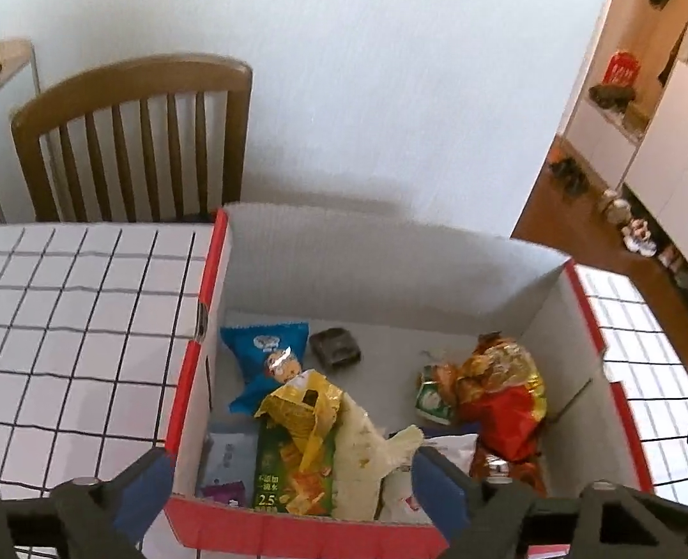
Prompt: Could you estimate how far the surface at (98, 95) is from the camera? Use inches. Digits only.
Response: 28

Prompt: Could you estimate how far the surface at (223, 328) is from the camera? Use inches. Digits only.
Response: 14

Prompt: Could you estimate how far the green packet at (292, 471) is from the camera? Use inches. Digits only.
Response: 11

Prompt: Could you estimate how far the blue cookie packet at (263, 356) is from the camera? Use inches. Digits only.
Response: 13

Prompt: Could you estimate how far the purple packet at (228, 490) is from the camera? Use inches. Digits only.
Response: 11

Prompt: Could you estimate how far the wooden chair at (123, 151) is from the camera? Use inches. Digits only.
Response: 33

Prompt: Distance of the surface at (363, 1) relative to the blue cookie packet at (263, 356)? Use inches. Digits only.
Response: 34

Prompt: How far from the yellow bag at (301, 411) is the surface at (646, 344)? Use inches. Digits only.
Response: 17

